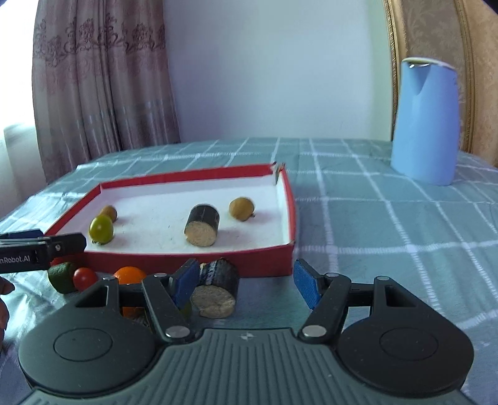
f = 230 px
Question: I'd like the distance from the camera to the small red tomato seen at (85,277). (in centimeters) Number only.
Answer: 17.9

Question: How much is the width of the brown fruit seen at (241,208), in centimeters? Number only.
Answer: 2.9

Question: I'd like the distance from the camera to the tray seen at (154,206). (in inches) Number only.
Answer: 13.0

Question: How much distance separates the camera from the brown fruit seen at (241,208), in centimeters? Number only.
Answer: 26.5

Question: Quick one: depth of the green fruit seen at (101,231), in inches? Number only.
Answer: 9.5

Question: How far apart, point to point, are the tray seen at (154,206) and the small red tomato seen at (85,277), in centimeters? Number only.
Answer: 16.8

